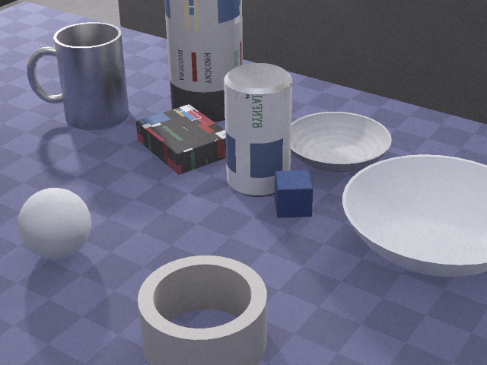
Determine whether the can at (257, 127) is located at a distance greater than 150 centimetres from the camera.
no
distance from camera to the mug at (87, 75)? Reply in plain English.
I'd estimate 92.2 centimetres.
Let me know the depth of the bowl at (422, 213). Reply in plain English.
It's 79.9 centimetres away.
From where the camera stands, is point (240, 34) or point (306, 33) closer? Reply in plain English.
Point (240, 34), by the look of it.
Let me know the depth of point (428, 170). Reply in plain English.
Its depth is about 81.1 centimetres.
